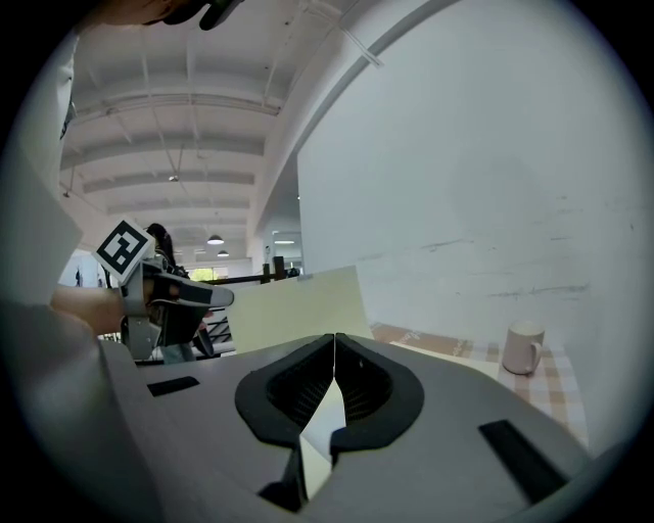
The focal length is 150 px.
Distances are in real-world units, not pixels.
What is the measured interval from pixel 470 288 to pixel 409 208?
1.036ft

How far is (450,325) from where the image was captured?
380 millimetres

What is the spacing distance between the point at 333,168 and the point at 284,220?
375.1 cm

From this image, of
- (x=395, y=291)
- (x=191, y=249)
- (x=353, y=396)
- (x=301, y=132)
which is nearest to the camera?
(x=353, y=396)

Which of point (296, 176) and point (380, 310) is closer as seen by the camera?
point (380, 310)

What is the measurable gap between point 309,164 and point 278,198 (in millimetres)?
1309

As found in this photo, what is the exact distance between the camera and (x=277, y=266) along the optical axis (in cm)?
224.8

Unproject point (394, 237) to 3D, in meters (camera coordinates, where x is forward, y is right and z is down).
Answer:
(0.544, 0.229, -0.083)

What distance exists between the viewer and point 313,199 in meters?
1.063

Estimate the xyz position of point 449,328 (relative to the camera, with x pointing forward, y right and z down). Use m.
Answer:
(0.383, 0.354, 0.209)

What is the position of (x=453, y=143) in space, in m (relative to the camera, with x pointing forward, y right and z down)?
(0.323, 0.359, -0.348)

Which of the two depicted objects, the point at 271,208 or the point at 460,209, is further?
the point at 271,208

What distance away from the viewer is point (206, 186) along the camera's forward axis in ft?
10.898

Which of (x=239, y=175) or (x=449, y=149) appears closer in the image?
(x=449, y=149)

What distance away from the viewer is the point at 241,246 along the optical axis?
5078 mm

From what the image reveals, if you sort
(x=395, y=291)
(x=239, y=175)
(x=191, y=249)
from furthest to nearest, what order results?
(x=191, y=249) → (x=239, y=175) → (x=395, y=291)

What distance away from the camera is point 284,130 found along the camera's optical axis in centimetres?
151.9

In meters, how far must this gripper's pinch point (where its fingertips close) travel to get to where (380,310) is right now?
0.572

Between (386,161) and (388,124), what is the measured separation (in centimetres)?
17.8

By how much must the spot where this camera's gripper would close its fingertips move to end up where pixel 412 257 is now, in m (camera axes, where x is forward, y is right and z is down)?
(0.384, 0.277, -0.060)

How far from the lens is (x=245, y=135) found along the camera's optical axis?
2254mm

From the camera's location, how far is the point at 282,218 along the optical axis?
13.823 ft

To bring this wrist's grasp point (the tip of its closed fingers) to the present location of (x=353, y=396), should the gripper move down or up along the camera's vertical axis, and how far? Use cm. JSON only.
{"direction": "down", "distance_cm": 3.4}

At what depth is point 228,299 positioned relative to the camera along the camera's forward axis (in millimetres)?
188

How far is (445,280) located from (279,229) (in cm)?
443.1

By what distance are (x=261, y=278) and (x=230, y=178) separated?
3.176 m

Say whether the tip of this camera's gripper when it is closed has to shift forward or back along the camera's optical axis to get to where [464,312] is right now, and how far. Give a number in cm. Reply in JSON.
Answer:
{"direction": "forward", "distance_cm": 24.1}
